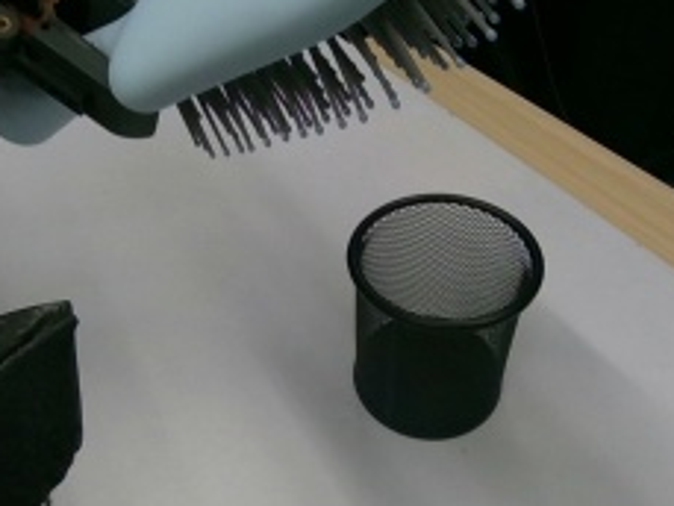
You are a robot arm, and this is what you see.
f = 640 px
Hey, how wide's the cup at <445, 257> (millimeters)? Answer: Approx. 74 millimeters
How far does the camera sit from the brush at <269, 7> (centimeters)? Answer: Approx. 13 centimeters
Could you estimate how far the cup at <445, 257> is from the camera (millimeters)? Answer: Approx. 333 millimeters
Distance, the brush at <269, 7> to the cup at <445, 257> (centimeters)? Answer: Approx. 22 centimeters
